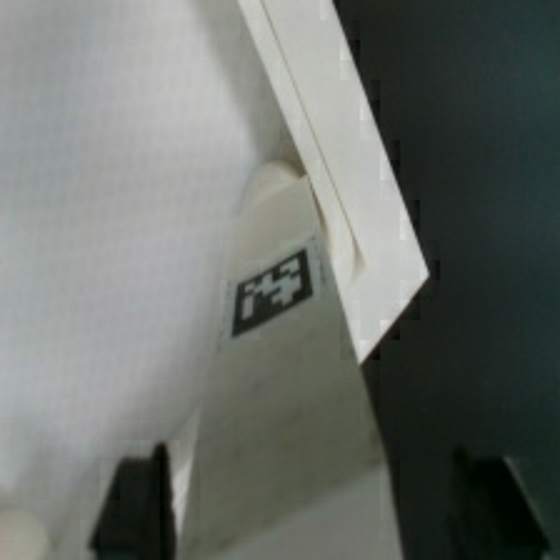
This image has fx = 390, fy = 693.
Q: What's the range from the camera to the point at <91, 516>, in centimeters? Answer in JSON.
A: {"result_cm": 20.4}
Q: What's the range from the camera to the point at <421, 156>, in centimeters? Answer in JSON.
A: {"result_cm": 19.1}
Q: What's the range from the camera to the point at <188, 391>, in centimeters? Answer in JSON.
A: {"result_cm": 19.7}
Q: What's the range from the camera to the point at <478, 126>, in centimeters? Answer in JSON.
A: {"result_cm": 19.1}
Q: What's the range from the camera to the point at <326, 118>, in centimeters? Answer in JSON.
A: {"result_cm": 15.5}
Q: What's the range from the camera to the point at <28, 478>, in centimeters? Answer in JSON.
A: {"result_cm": 19.8}
